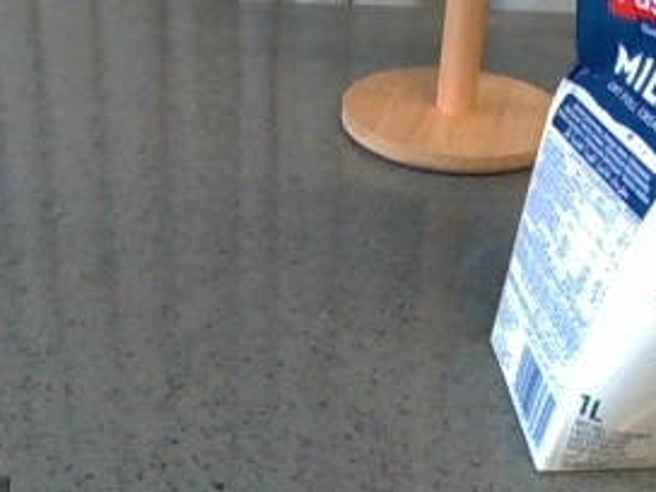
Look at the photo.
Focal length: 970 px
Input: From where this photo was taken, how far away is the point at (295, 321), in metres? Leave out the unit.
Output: 0.379
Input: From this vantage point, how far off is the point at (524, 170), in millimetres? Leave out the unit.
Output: 504
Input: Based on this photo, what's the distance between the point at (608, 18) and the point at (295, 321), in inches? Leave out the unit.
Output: 6.6
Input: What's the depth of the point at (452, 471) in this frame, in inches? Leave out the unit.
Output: 12.2
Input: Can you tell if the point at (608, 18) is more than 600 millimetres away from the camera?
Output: No.
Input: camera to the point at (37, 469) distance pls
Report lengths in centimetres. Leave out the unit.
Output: 30.1
